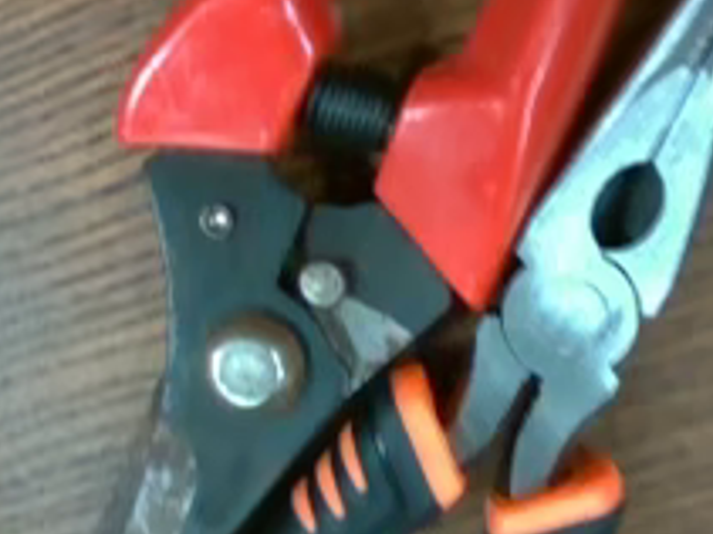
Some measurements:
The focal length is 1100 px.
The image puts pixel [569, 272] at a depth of 5 in.
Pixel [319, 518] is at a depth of 5 in.
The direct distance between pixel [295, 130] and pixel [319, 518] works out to 2 in.
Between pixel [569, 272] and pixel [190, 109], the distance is 2 in.
